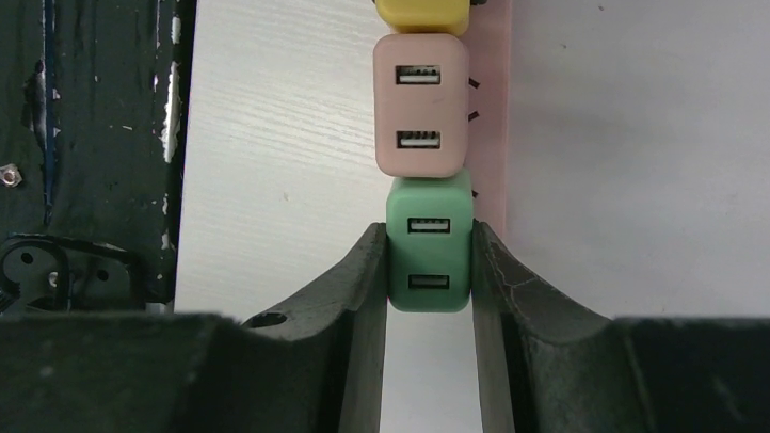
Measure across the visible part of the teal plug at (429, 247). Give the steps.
True span ≈ 4.1 cm
Edges: (429, 179), (429, 310)
Apparent span = 310 - 179 = 131 px
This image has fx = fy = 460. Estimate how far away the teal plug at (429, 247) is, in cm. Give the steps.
Depth = focal length × true span / apparent span = 460 × 4.1 / 131 = 14.4 cm
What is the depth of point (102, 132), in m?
0.219
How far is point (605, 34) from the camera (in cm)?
19.0
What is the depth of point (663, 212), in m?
0.203
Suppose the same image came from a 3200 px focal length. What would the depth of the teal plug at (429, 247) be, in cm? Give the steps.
Depth = focal length × true span / apparent span = 3200 × 4.1 / 131 = 100.2 cm
